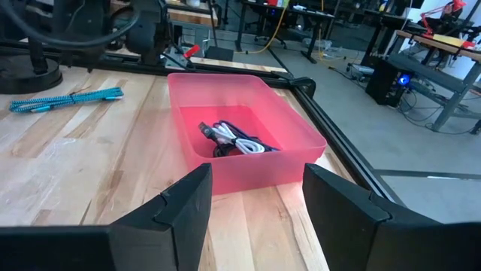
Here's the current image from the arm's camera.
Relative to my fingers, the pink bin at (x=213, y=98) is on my left.
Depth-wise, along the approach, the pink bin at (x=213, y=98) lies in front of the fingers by 40.8 centimetres.
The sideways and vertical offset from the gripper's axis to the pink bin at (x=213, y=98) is 6.6 centimetres to the left and 5.0 centimetres down.
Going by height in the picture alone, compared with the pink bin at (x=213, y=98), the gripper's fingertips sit lower.
